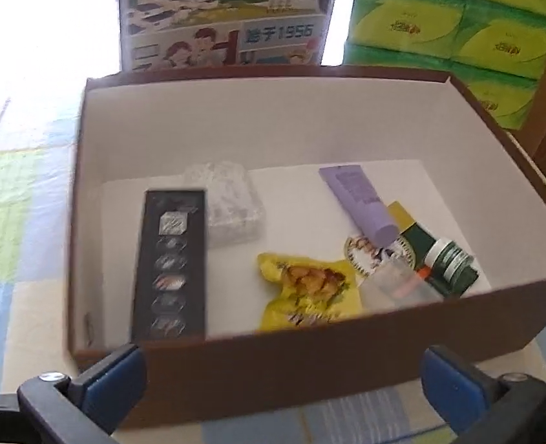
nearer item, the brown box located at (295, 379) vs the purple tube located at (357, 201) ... the brown box
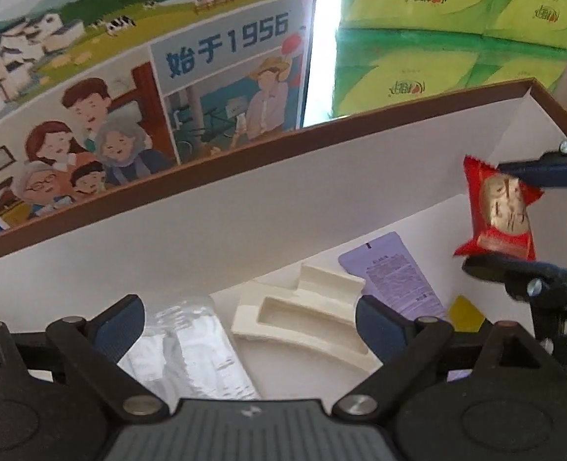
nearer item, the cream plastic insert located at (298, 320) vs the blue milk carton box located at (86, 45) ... the blue milk carton box
